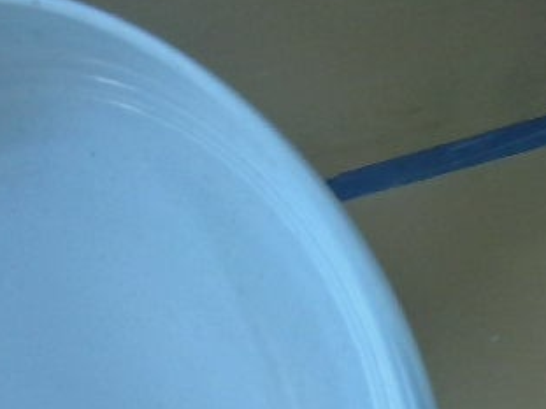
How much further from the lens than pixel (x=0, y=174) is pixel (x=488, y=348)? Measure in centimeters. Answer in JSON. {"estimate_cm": 8.4}
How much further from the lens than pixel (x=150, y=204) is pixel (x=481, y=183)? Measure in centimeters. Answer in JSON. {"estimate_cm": 9.1}
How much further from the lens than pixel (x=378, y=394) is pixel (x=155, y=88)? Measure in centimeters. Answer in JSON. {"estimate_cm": 4.0}
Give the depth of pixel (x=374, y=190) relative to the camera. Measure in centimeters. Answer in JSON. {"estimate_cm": 28.0}
